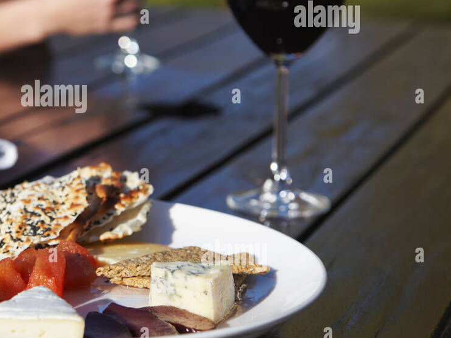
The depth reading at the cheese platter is 66.2 cm.
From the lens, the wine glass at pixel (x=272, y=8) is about 83.9 cm away.
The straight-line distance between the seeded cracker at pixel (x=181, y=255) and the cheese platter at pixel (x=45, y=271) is 7.5 cm.
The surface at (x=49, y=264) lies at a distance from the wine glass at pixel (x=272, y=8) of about 26.3 cm.
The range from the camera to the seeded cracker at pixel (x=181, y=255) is 69.0 cm.
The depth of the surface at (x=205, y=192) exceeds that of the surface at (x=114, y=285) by 18.3 cm.
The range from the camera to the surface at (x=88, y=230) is 73.9 cm.
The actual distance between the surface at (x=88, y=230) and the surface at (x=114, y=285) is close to 6.1 cm.
